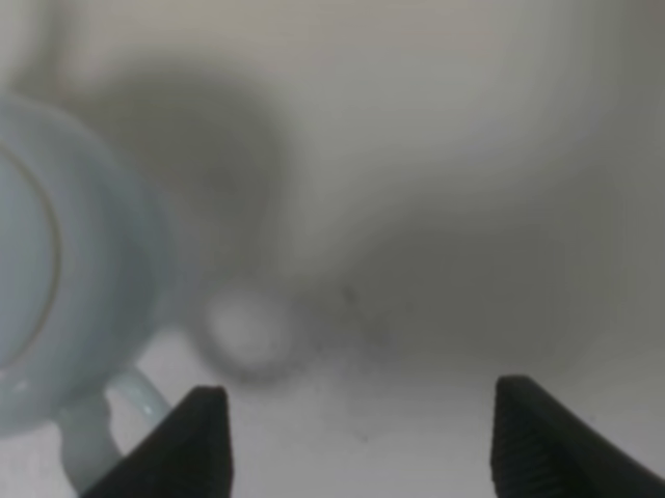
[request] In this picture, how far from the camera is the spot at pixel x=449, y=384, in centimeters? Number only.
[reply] 18.0
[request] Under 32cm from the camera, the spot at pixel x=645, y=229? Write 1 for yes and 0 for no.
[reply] 1
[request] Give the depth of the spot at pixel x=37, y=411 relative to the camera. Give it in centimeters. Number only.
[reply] 17.2
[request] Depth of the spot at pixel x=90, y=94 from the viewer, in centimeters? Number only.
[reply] 17.9
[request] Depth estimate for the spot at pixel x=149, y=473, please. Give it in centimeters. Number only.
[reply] 10.0
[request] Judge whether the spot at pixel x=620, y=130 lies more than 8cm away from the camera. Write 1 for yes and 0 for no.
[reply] 1
